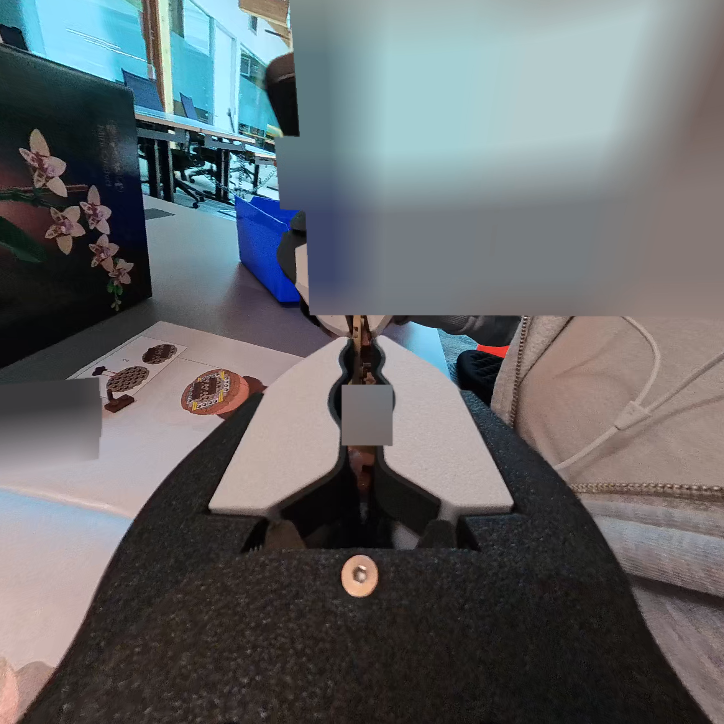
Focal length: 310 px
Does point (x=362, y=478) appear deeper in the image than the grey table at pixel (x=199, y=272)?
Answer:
no
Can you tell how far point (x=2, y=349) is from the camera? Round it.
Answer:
9 inches
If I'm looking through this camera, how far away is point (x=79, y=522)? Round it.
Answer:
6 inches
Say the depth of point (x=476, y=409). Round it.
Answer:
3 inches
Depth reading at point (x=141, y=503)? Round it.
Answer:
7 inches
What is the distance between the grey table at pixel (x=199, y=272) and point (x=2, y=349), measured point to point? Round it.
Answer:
10 inches
